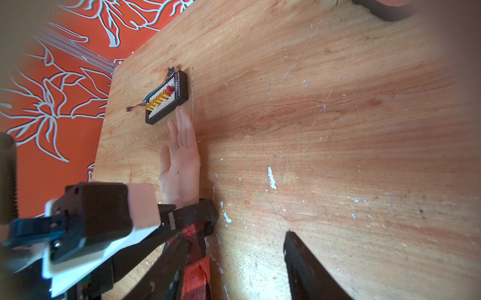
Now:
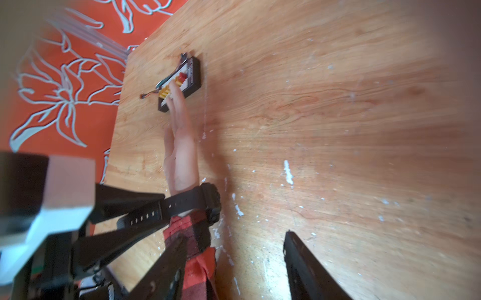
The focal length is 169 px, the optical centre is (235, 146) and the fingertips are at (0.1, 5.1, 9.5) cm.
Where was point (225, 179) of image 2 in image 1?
[213, 188]
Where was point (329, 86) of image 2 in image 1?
[304, 99]
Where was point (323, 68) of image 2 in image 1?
[298, 82]
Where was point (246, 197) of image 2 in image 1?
[233, 204]
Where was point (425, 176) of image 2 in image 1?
[386, 176]
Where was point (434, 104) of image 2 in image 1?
[389, 113]
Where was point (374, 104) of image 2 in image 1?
[342, 113]
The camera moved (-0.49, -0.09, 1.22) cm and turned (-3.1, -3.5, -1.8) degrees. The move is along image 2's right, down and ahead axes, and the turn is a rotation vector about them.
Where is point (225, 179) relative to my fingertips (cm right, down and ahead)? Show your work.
In image 1: (213, 188)
Lens distortion: small
Without the rotation = (213, 188) rotated by (3.1, 3.5, 1.8) degrees = (222, 178)
Parallax in x = 222 - 225 = -3 px, too small to triangulate
Estimated depth ≈ 27.0 cm
Right of the camera ≈ -1.5 cm
Down from the camera ≈ 4.9 cm
Offset = (right, down, depth) - fingertips = (-1.5, 4.9, 27.0) - (0.1, 5.1, 9.5) = (-1.6, -0.2, 17.5) cm
Between the fingers? no
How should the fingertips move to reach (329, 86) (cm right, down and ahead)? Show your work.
In image 1: (304, 99)
Lens distortion: small
Without the rotation = (304, 99) rotated by (3.1, 3.5, 1.8) degrees = (319, 90)
Parallax in x = 319 - 329 = -10 px
Pixels from centre = 319 - 235 = 84 px
Depth = (focal length · move right - pixels from centre · move ahead) / parallax = (169 · (-0.49) - 84 · 1.22) / (-10) = (-82.81 - 102.48) / (-10) = -185.29 / (-10) = 18.5 cm
Right of the camera ≈ 10.3 cm
Down from the camera ≈ -6.1 cm
Offset = (right, down, depth) - fingertips = (10.3, -6.1, 18.5) - (0.1, 5.1, 9.5) = (10.2, -11.2, 9.0) cm
Between the fingers? no
